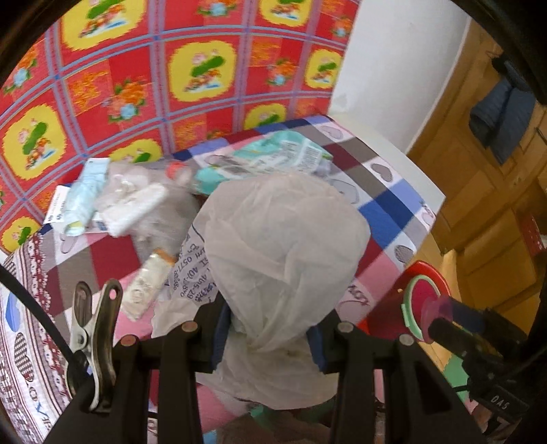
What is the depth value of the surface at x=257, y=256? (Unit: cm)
approx. 8.8 centimeters

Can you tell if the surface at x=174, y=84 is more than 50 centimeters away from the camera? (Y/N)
N

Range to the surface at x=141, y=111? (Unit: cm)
approx. 24.4 centimeters

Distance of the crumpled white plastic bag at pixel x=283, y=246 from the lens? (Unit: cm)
approx. 8.7 centimeters

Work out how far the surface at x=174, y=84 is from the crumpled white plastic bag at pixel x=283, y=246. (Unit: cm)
approx. 32.0 centimeters

